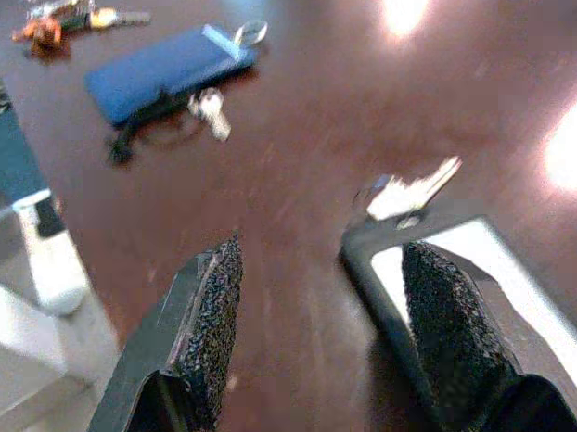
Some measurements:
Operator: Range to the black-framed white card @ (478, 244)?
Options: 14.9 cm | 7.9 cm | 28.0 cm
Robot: 14.9 cm
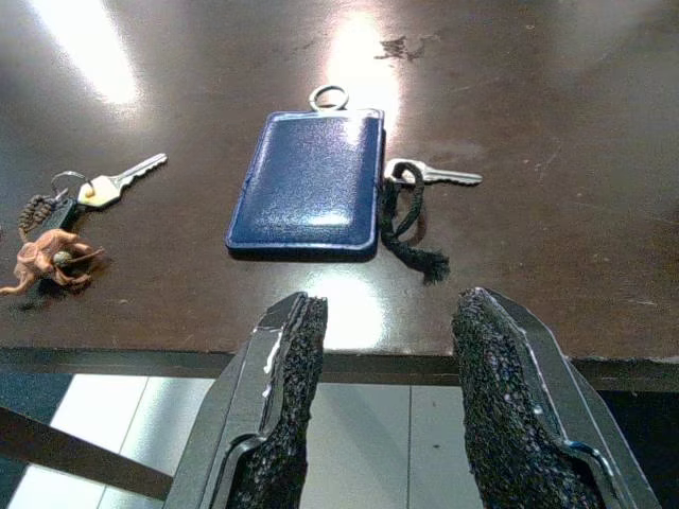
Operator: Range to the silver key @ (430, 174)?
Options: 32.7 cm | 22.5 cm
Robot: 22.5 cm
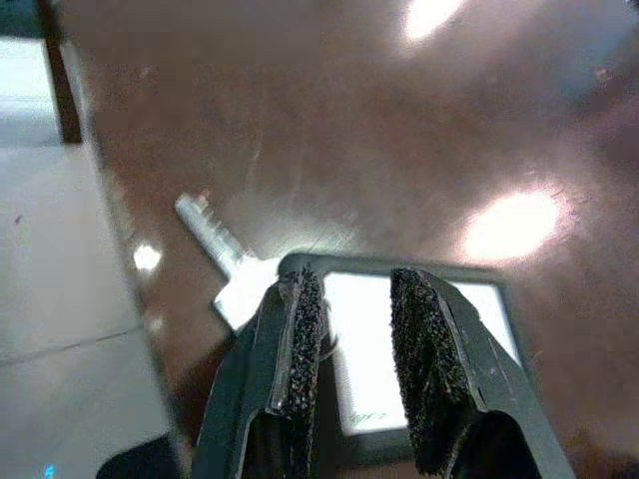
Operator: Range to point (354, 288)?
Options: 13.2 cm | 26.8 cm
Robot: 13.2 cm
